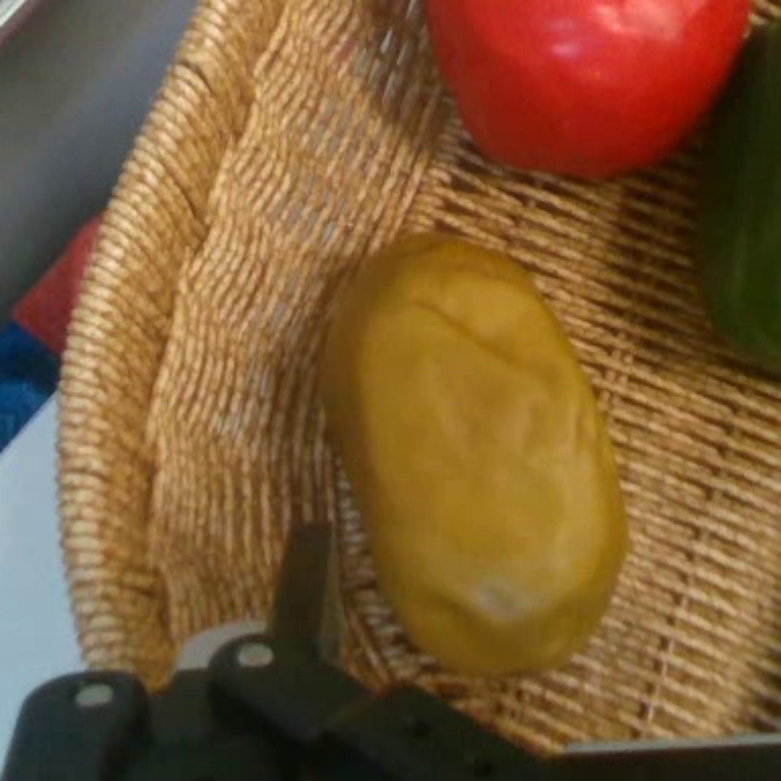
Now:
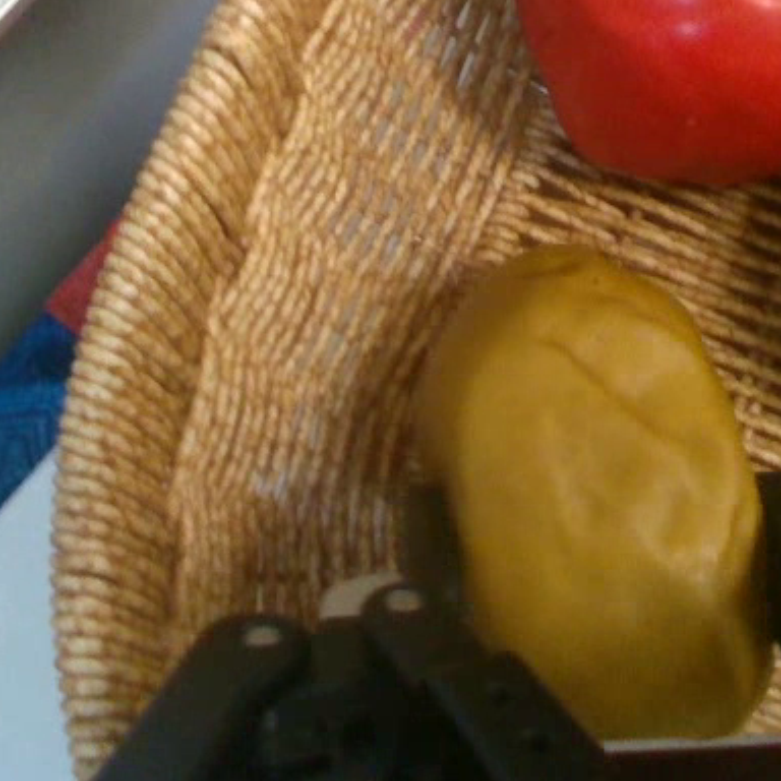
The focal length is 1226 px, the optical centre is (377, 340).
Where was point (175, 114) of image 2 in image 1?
[153, 115]
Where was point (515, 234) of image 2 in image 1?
[431, 221]
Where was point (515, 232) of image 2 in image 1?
[431, 219]
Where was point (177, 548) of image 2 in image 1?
[154, 463]
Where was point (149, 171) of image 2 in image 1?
[133, 160]
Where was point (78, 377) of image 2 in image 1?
[77, 320]
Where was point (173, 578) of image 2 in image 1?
[151, 487]
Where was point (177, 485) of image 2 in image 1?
[155, 412]
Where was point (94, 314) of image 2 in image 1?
[89, 271]
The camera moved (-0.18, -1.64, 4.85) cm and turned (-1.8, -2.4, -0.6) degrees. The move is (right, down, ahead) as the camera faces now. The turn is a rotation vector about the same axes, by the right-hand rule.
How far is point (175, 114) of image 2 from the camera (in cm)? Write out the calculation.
Same point in image 1: (153, 115)
Lens distortion: small
Without the rotation = (153, 115) rotated by (1.8, 2.4, 0.6) degrees = (207, 75)
Parallax in y = 75 - 114 = -39 px
Pixels from centre = 75 - 340 = -265 px
Depth = (focal length * move down - pixels from centre * move ahead) / parallax = (1226 * (-1.64) - (-265) * 4.85) / (-39) = (-2010.64 - (-1285.25)) / (-39) = -725.39 / (-39) = 18.6 cm
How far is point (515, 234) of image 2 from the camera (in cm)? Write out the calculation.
Same point in image 1: (431, 221)
Lens distortion: small
Without the rotation = (431, 221) rotated by (1.8, 2.4, 0.6) degrees = (484, 182)
Parallax in y = 182 - 234 = -52 px
Pixels from centre = 182 - 340 = -158 px
Depth = (focal length * move down - pixels from centre * move ahead) / parallax = (1226 * (-1.64) - (-158) * 4.85) / (-52) = (-2010.64 - (-766.3)) / (-52) = -1244.34 / (-52) = 23.9 cm
